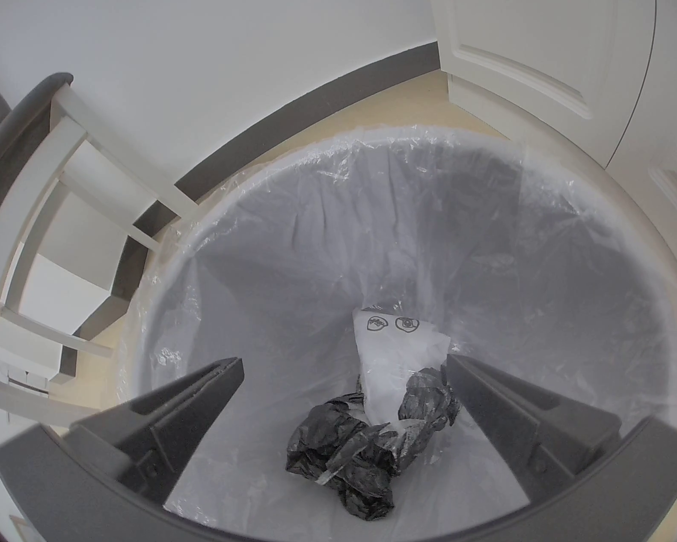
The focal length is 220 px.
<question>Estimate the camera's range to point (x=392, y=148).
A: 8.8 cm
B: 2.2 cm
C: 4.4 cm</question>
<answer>A</answer>
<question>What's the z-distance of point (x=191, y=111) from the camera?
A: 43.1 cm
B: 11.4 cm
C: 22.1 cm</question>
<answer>A</answer>
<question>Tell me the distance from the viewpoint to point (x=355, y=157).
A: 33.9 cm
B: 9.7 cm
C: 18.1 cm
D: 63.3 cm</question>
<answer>B</answer>
